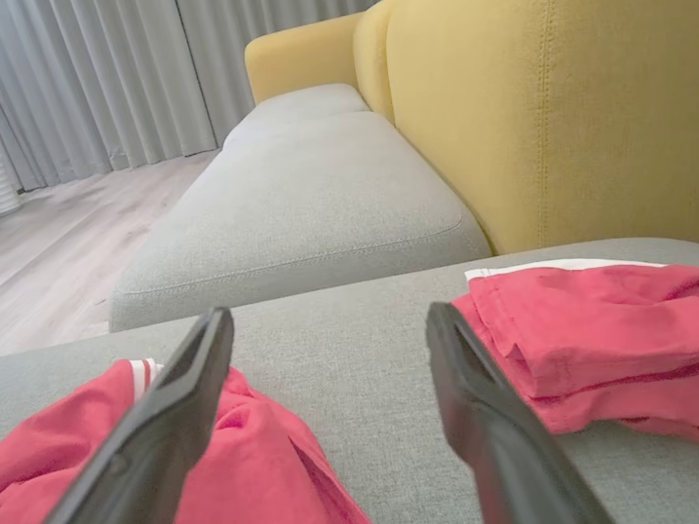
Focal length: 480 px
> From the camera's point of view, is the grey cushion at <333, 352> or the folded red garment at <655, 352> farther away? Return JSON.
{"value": "grey cushion"}
